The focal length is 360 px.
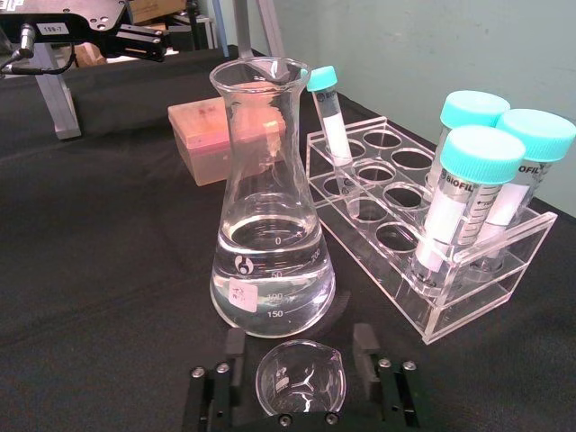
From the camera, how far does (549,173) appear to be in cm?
56.8

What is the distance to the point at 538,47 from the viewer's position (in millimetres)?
522

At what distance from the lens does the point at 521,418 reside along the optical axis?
186 millimetres

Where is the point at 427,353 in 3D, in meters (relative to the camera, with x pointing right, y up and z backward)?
(0.086, -0.083, -0.215)

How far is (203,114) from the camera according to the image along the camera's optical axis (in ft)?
1.18

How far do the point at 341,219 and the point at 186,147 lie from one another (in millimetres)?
157

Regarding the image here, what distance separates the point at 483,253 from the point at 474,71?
1.865 feet

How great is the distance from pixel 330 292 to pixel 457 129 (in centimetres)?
12.1

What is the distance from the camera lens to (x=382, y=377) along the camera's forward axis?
0.425 ft

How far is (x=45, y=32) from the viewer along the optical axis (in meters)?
0.28

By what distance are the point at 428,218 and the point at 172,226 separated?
0.21 m

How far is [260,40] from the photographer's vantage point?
1178 millimetres

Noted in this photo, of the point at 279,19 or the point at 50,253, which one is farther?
the point at 279,19

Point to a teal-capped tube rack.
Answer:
(387, 236)

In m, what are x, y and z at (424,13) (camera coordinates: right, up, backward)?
(0.261, 0.384, -0.665)

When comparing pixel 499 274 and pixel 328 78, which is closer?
pixel 499 274

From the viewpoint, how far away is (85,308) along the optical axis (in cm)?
24.1

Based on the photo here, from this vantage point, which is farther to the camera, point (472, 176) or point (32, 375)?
point (32, 375)
